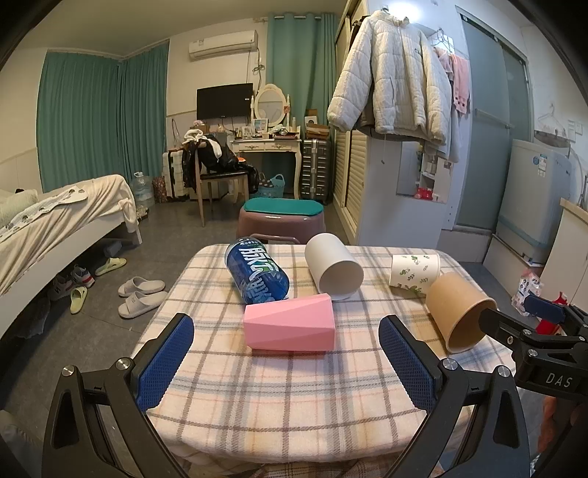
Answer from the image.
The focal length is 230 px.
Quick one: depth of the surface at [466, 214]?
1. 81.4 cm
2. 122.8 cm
2. 122.8 cm
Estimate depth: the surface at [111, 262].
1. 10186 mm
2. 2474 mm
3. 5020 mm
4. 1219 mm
4. 1219 mm
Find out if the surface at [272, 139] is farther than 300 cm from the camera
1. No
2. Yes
1. No
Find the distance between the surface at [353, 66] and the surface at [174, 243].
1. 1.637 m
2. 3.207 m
1. 1.637 m
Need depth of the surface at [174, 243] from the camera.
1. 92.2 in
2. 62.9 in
2. 62.9 in
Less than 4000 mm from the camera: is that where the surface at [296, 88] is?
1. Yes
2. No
1. Yes
